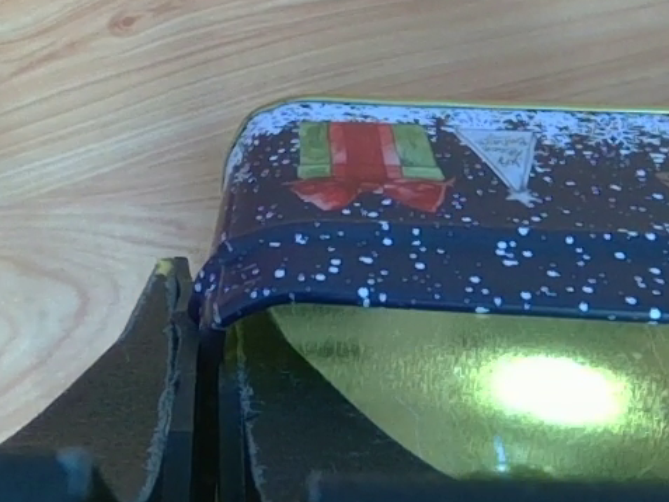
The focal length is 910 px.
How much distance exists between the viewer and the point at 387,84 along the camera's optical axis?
259mm

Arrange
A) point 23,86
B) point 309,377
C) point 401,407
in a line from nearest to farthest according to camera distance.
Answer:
point 309,377, point 401,407, point 23,86

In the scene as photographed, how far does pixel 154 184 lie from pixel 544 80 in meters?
0.11

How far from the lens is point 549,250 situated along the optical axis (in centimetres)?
11.0

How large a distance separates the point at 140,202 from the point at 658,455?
146 millimetres

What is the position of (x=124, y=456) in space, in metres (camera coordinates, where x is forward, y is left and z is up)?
(0.075, 0.018, -0.017)

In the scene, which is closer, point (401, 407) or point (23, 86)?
point (401, 407)

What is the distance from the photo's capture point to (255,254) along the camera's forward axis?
0.352 ft

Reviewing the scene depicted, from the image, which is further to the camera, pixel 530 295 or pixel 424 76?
pixel 424 76

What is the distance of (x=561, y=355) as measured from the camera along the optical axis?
0.567 ft

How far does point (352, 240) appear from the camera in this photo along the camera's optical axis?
110mm

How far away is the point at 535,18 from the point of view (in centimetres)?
26.0

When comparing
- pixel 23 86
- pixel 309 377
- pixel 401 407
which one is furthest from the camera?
pixel 23 86

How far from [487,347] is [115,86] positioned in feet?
0.46

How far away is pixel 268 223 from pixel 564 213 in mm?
36

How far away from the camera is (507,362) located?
17.3cm

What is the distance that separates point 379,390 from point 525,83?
12.2 cm

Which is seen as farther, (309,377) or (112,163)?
(112,163)

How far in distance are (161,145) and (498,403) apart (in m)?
0.13

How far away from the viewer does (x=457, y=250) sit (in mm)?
110

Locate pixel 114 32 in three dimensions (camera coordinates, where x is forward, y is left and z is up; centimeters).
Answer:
(25.4, 6.4, 6.3)

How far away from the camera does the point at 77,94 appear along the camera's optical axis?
0.25 meters

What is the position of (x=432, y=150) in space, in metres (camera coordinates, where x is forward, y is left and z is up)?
(0.131, -0.013, 0.014)
